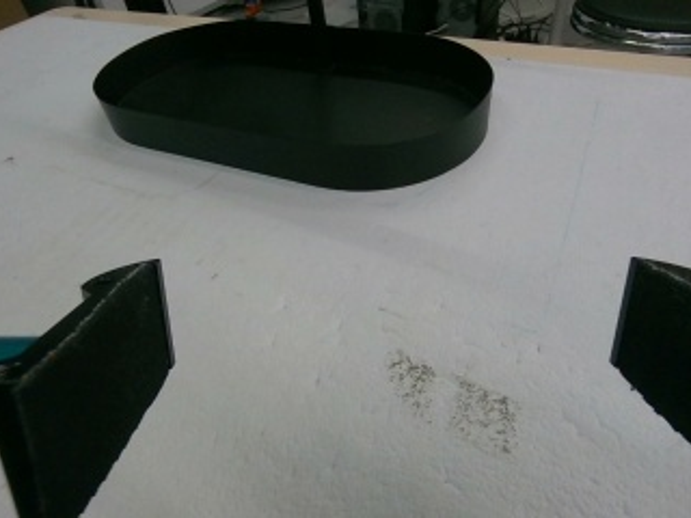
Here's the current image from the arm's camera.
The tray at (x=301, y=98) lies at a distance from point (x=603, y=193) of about 216 millimetres.
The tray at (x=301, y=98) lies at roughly 350 millimetres from the camera.
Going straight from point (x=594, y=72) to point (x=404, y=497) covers 324 millimetres.
